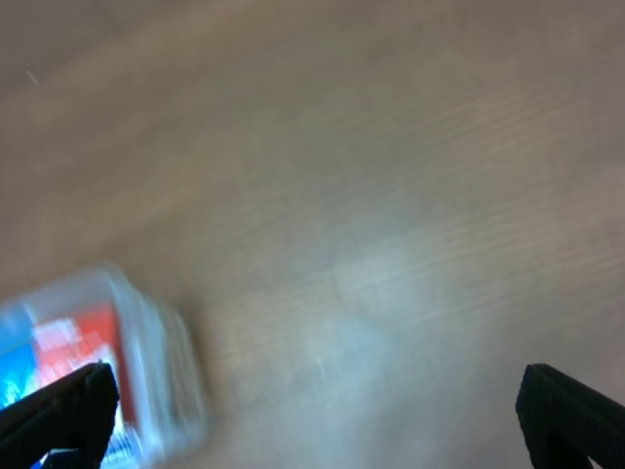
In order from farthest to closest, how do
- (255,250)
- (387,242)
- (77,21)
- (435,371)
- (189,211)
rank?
(77,21) > (189,211) > (255,250) > (387,242) > (435,371)

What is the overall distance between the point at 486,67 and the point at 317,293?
0.876 ft

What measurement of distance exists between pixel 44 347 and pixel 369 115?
1.122 ft

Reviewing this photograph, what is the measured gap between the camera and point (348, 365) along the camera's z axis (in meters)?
0.340

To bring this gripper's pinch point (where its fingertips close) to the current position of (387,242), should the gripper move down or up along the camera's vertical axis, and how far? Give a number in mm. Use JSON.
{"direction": "up", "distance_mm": 27}

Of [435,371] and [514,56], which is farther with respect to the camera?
[514,56]

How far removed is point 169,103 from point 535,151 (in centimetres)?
37.4

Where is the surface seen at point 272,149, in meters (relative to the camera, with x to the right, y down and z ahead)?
(-0.039, -0.085, 0.420)

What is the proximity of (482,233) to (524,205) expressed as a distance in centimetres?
4.2

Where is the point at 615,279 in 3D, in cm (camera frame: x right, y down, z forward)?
(23.0, 3.4, 31.8)

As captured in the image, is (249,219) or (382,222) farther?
(249,219)

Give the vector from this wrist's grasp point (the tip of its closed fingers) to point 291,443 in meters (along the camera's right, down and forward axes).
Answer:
(-0.016, 0.129, 0.234)

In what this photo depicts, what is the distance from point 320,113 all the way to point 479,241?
0.640ft

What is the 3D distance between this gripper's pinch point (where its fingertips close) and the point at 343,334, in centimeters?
25.9

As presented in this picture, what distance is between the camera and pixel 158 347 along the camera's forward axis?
31.0 cm

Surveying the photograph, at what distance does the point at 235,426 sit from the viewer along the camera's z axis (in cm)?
34.2

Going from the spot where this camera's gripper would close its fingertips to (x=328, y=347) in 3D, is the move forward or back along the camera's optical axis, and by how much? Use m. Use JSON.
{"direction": "forward", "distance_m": 0.253}

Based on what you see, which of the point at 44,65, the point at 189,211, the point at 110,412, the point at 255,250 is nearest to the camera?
the point at 110,412

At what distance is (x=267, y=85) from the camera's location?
447 millimetres

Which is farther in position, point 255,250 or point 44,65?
point 44,65

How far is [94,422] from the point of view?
0.287ft

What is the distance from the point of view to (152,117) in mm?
467

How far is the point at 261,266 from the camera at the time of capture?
383 mm

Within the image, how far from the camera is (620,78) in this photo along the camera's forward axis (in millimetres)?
367

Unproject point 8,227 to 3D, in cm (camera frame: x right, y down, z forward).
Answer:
(-33.5, -0.8, 46.0)

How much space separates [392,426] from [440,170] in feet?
0.713

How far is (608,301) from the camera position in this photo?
315 millimetres
